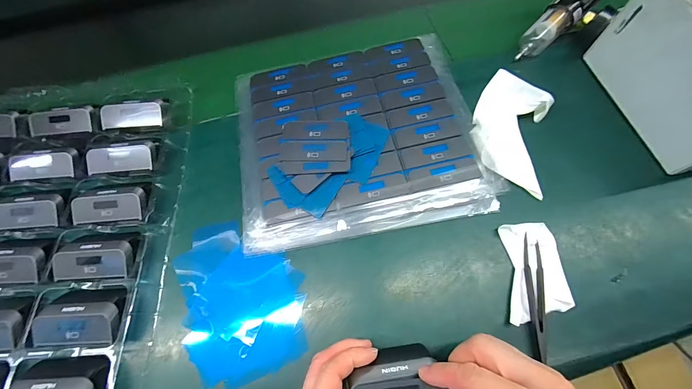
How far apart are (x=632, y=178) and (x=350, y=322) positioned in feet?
1.077

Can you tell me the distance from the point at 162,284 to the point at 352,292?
0.627 feet

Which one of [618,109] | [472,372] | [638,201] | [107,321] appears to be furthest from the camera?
[618,109]

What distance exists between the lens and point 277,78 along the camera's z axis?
36.7 centimetres

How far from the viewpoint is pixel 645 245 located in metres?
0.274

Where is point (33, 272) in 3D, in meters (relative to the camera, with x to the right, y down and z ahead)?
(-0.308, 0.077, 0.286)

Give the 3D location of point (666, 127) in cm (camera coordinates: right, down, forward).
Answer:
(32.2, -6.8, 29.2)

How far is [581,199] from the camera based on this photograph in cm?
30.0

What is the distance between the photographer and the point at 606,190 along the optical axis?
0.303 meters

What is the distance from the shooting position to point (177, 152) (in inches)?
13.64

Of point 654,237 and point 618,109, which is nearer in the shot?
point 654,237

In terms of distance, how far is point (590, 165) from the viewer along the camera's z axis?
1.028 feet

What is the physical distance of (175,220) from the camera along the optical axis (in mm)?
320

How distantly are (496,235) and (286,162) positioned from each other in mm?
227

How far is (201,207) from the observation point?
32.0 centimetres

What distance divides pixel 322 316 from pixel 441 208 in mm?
157

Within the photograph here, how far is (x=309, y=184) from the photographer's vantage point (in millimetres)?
295

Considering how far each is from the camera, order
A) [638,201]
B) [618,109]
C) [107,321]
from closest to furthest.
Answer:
1. [107,321]
2. [638,201]
3. [618,109]

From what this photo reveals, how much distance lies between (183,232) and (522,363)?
12.65 inches

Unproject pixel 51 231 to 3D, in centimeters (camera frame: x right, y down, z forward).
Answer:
(-31.7, 4.0, 31.3)

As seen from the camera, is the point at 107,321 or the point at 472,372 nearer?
the point at 472,372

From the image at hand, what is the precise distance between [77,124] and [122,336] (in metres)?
0.264

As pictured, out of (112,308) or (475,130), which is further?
(475,130)
